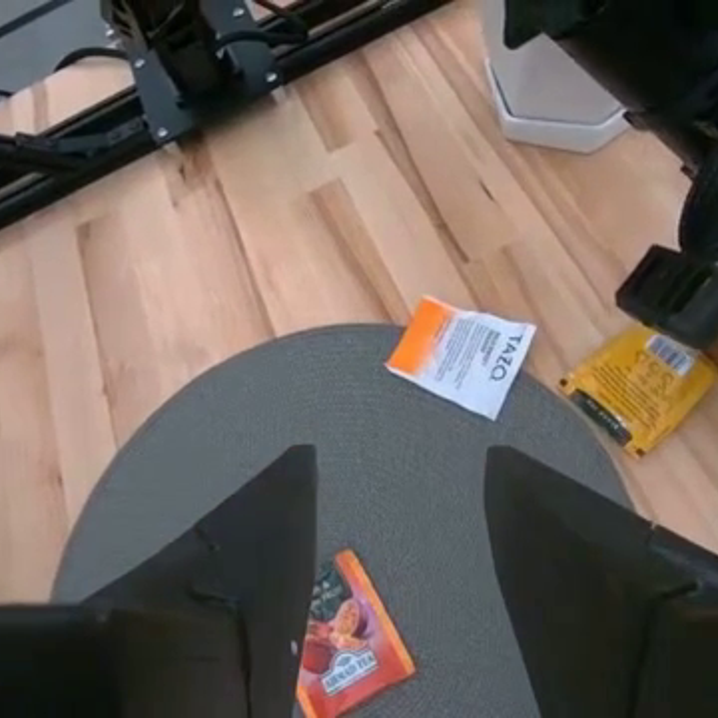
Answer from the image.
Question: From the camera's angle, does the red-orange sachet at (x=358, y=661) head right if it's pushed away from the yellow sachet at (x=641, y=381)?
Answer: no

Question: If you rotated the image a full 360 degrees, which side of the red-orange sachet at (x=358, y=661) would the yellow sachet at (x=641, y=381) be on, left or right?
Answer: right

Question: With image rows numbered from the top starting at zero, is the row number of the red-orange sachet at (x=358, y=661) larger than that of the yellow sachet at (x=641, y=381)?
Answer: yes

